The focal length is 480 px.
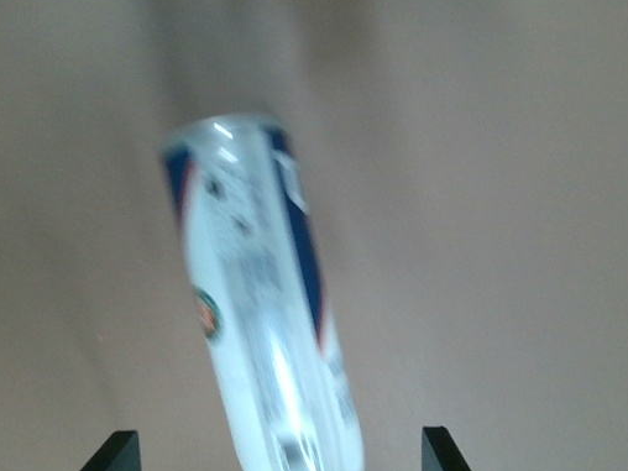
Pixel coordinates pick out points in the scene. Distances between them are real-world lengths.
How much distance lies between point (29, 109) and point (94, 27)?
69 millimetres

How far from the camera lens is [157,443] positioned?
0.32m

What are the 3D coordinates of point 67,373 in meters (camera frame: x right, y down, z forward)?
(-0.168, 0.094, 0.319)

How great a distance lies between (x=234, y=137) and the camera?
0.23 meters

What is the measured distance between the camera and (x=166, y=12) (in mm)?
319

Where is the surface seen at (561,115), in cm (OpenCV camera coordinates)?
(16.5, -8.0, 32.1)

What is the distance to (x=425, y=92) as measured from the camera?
32.2cm

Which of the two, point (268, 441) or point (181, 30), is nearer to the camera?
point (268, 441)

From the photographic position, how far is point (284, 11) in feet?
1.05

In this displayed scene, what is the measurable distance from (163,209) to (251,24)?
13.5 centimetres

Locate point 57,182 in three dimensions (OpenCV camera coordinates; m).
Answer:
(-0.171, -0.035, 0.318)

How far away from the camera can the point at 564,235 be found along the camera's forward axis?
1.048ft

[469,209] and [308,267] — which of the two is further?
[469,209]

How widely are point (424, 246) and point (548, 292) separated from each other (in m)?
0.09

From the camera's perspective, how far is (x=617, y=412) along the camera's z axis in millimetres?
319

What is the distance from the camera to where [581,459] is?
319 millimetres

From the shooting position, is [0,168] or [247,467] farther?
[0,168]

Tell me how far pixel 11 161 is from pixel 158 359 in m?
0.16

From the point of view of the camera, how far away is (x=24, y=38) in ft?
1.04

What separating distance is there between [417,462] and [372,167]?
7.95 inches
